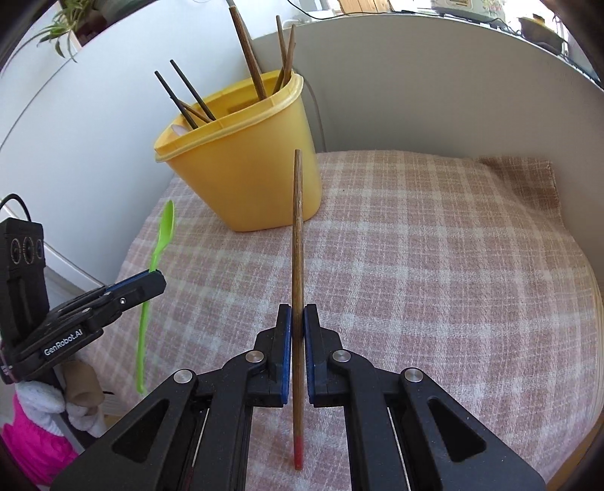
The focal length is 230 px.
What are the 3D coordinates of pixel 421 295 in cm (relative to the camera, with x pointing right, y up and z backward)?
(10.2, -3.7, -17.0)

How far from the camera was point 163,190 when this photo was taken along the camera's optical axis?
435 mm

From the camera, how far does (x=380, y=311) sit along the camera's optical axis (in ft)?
0.575

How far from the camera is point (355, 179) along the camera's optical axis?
0.264m

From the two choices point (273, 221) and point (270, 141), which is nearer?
point (270, 141)

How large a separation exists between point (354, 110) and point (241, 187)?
0.906 feet

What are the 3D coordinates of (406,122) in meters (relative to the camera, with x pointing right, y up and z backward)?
(0.164, 0.194, -0.284)

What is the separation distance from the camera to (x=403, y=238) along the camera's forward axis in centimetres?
20.3

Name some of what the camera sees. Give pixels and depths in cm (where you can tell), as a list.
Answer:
- pink sleeve (30,438)
- brown wooden chopstick (298,226): 13.4 cm
- spoon (165,226)
- table (433,264): 18.0 cm
- yellow tub (245,170): 18.0 cm

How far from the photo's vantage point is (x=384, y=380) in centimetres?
6.8

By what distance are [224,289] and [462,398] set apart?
24.4 cm

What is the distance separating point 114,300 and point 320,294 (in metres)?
0.179

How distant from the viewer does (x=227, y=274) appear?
0.798 feet

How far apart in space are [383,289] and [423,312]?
4.0cm

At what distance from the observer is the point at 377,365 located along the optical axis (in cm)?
15.3

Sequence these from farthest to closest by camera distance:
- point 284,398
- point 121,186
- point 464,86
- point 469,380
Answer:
1. point 121,186
2. point 464,86
3. point 469,380
4. point 284,398

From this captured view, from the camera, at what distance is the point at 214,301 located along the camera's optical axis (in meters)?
0.230

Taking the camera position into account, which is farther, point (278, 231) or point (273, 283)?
point (278, 231)
